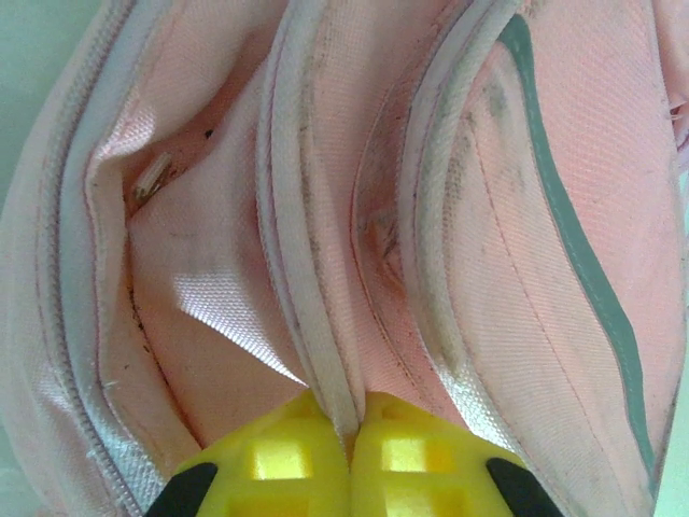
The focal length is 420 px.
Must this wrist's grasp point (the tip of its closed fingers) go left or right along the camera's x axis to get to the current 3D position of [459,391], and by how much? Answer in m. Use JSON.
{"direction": "right", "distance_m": 0.026}

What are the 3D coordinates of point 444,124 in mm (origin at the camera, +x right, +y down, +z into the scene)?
(23, -31, 97)

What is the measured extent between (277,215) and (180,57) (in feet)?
0.141

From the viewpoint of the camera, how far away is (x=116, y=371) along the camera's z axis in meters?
0.094

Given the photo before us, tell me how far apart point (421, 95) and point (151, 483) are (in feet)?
0.358

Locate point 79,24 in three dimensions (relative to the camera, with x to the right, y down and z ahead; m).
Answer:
(-0.072, -0.063, 0.113)

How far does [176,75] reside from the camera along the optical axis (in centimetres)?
9.0

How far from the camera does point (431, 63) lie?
0.343 ft

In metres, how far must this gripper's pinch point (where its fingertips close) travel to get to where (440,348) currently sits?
0.026

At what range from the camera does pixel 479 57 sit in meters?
0.105

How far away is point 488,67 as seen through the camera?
0.107 meters

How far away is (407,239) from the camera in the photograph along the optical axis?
0.098 metres

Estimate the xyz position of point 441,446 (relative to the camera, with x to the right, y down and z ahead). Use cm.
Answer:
(1.6, 3.1, 6.9)

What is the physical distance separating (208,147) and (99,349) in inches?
1.99

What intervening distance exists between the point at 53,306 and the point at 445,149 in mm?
90

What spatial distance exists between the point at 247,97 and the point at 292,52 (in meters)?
0.018

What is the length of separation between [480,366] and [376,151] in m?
0.060

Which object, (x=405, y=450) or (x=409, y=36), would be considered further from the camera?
(x=409, y=36)

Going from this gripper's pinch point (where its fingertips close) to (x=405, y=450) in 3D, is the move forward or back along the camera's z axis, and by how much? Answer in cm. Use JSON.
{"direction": "back", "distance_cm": 2.3}

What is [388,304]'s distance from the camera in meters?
0.105

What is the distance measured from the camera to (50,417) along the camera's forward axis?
9.2cm

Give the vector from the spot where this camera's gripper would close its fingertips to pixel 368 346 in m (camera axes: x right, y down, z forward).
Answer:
(0.004, -0.014, 0.008)

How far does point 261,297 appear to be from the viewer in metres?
0.091
